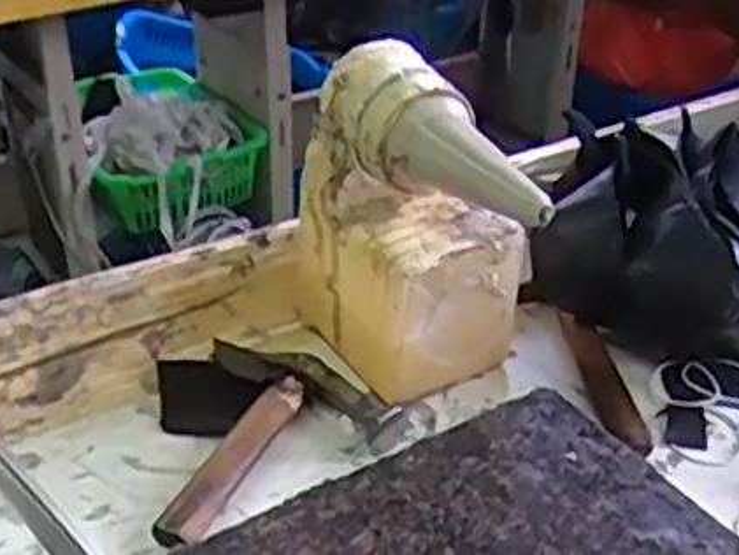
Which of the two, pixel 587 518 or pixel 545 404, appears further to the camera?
pixel 545 404

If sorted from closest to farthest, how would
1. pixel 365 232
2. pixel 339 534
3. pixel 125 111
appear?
1. pixel 339 534
2. pixel 365 232
3. pixel 125 111

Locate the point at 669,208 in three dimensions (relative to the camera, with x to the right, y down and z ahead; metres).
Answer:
(0.205, -0.047, 0.688)

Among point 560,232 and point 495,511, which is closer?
point 495,511

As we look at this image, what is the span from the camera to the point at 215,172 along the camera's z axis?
217.0 cm

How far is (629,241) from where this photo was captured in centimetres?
68.9

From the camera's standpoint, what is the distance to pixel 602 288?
69.0 cm

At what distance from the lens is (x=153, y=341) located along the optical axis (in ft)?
2.339

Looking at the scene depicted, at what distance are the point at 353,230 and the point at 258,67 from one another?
62.53 inches

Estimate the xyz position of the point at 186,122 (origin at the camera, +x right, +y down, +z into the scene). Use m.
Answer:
(-0.390, -0.332, 2.176)

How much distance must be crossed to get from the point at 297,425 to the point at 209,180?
1562 millimetres

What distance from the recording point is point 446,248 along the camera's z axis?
2.073ft

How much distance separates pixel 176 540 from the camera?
56.2cm

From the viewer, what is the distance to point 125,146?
2112mm

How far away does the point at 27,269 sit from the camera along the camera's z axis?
2.445 metres

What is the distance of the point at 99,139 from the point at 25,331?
1.715 metres

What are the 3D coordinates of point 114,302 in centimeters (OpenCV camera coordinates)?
(-17.0, 1.7, 68.2)

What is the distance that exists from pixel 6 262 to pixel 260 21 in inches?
34.32

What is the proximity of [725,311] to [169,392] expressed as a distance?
1.226 feet

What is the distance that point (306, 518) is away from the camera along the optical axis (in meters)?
0.557

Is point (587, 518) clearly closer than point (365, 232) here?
Yes

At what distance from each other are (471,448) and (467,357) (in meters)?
0.094

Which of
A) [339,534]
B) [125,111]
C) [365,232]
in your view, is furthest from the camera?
[125,111]
